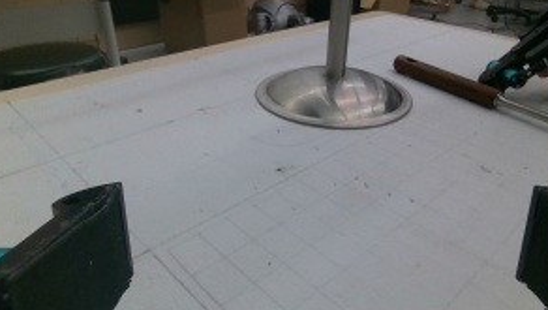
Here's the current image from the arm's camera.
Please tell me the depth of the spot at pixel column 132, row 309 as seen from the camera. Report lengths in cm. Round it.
~18 cm

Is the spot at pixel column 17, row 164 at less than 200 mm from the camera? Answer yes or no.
no

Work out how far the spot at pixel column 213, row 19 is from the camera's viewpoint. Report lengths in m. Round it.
~2.09 m

